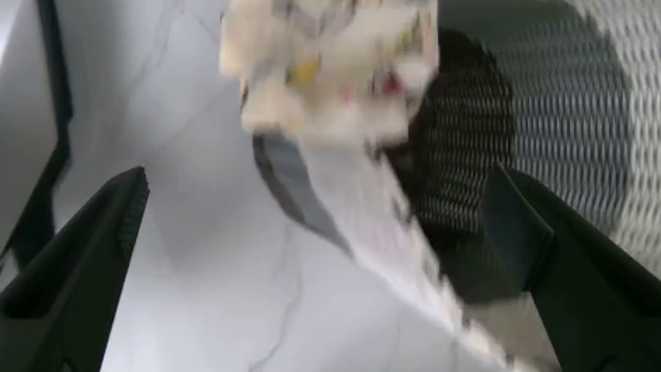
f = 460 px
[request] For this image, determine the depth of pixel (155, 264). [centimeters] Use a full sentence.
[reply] From the viewpoint of this photo, pixel (155, 264) is 64.7 centimeters away.
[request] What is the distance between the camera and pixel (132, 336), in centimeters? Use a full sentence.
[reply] Relative to the camera, pixel (132, 336) sits at a depth of 65.1 centimeters.
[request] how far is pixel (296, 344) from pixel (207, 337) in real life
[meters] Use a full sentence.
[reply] Pixel (296, 344) lies at a distance from pixel (207, 337) of about 0.159 meters.
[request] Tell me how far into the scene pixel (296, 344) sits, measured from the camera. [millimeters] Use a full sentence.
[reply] Looking through the camera, pixel (296, 344) is about 776 millimeters away.
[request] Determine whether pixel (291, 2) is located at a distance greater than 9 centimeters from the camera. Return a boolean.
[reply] True
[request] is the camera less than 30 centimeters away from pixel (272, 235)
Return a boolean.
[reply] False
